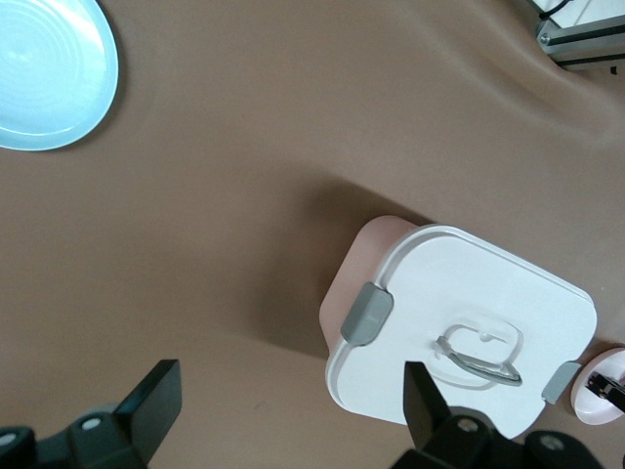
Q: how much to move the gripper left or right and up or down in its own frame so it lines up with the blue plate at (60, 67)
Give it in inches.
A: left 9.7in / up 8.4in
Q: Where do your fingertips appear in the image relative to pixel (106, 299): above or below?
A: below
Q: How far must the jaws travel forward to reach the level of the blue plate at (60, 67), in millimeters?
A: 233mm
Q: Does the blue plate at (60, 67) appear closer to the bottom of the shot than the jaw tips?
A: no
